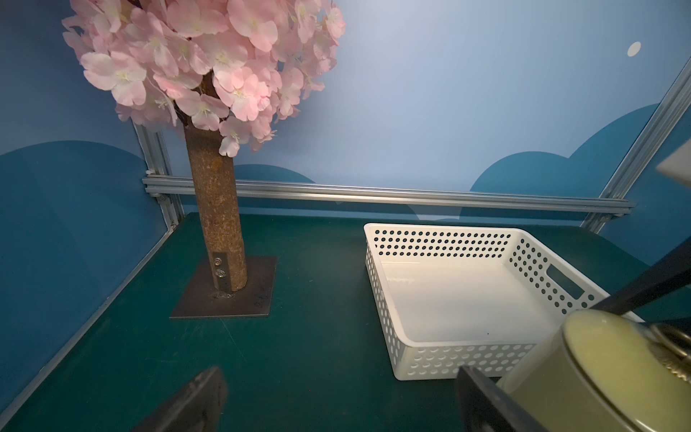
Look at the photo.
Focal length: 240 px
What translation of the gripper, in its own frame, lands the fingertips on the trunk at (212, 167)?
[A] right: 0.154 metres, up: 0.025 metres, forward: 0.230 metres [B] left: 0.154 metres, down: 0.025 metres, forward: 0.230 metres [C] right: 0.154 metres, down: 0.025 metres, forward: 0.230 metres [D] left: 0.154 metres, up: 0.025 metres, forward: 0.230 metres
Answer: D
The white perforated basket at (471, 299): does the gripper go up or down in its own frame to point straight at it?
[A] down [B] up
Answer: A
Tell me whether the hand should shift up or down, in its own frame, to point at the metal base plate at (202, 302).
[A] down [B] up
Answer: A
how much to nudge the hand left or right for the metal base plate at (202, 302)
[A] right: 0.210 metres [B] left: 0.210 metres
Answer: B
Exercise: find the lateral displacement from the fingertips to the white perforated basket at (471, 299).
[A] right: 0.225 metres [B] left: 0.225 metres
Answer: A
